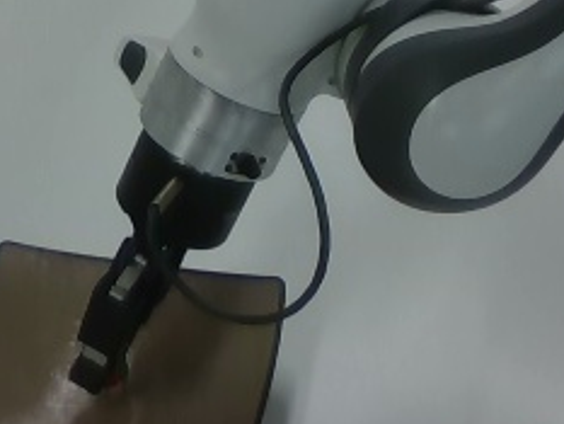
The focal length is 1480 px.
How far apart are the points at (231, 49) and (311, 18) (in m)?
0.047
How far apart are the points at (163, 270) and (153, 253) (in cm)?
2.7
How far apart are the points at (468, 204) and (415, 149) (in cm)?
4.6
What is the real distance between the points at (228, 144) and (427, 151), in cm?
12.7
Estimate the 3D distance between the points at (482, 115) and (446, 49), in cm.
3.6
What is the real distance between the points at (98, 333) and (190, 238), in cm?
7.9
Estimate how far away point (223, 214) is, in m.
0.851
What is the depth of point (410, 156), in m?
0.731
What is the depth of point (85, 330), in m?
0.875
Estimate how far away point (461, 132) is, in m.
0.719
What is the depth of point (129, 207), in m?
0.861
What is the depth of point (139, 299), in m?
0.884
